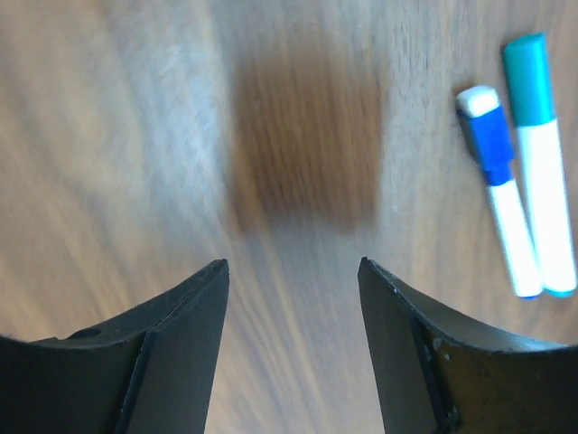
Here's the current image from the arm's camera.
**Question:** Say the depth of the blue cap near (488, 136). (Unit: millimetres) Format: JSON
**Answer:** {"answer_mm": 131}

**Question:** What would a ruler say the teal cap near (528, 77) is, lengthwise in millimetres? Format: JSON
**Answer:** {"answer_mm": 32}

